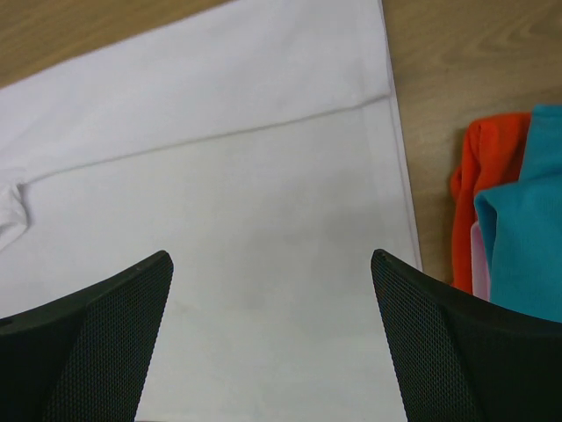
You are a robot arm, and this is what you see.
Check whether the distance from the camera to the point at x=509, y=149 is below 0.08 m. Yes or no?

no

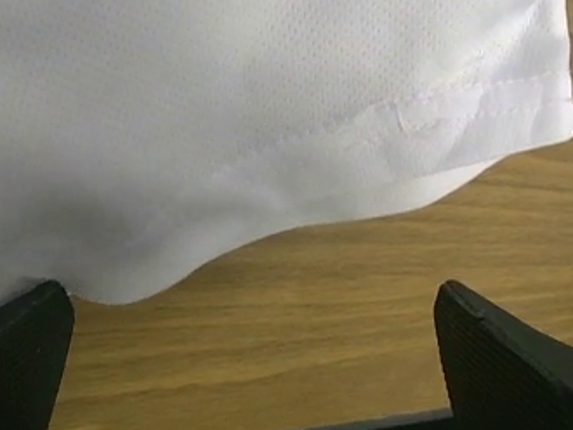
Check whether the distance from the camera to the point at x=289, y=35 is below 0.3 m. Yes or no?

yes

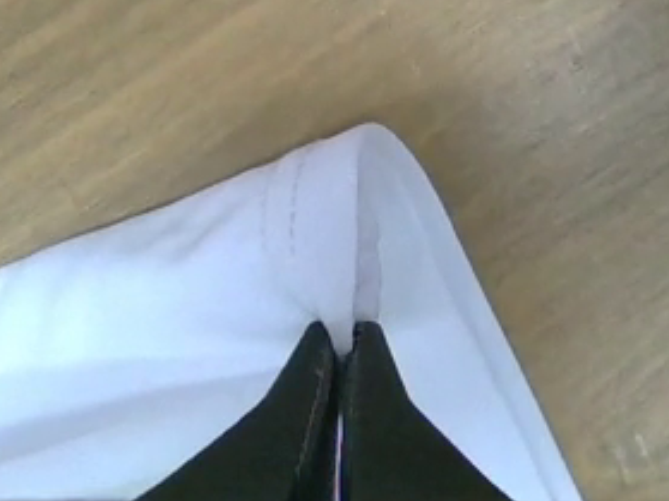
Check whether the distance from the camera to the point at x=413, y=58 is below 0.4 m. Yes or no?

yes

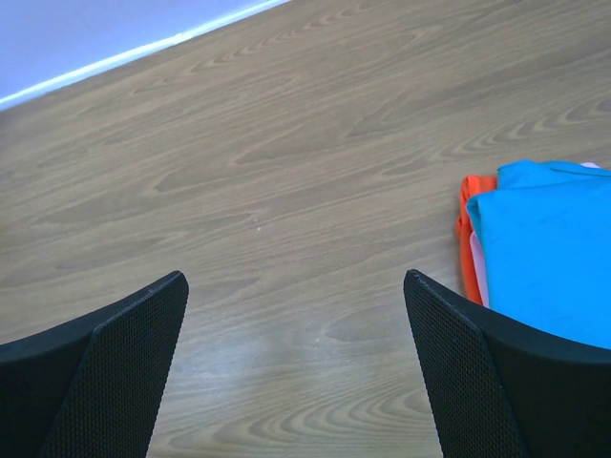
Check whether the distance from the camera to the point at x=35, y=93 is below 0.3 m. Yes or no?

no

